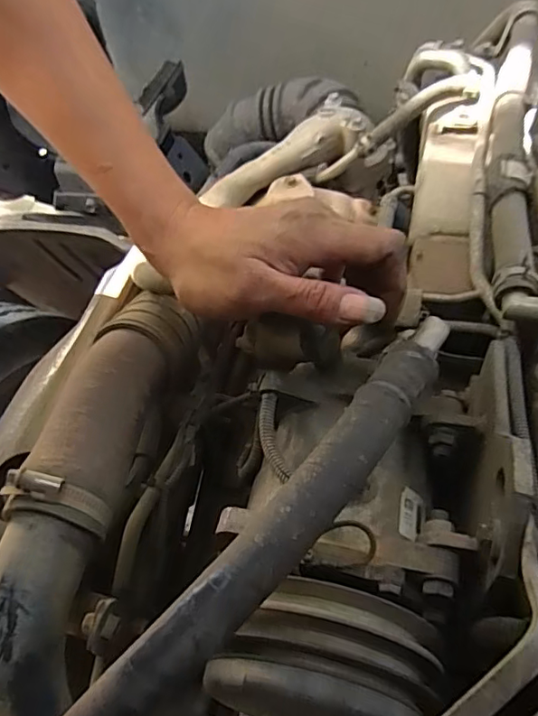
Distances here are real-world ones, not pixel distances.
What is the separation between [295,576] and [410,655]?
0.209ft

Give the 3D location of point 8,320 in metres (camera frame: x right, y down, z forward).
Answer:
(-0.333, -0.046, 0.687)

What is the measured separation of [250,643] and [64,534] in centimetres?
12.1

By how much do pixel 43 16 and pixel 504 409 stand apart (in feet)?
1.055

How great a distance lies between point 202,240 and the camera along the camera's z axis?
0.313m

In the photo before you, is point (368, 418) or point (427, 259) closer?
point (368, 418)

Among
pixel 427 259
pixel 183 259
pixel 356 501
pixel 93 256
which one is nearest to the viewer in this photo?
pixel 356 501

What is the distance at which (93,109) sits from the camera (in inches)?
12.22

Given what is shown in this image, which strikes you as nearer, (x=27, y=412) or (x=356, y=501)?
(x=356, y=501)

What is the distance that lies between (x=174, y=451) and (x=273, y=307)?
7.58 inches

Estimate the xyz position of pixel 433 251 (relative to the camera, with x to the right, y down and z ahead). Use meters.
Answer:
(0.122, -0.078, 0.425)

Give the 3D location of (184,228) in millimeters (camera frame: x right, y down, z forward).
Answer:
(-50, -74, 323)

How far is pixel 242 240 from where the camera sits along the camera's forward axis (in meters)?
0.301

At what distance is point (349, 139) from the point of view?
0.546 meters

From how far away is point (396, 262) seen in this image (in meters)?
0.309

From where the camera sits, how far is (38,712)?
253 mm

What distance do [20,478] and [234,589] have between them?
15.6 centimetres

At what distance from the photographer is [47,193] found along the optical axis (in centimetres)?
74.9

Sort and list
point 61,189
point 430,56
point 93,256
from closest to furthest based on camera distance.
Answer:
point 430,56 → point 61,189 → point 93,256

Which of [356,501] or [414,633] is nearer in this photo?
[414,633]

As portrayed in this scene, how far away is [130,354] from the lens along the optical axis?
0.377m

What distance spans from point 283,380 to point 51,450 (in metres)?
0.146

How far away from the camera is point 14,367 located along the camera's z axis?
643mm
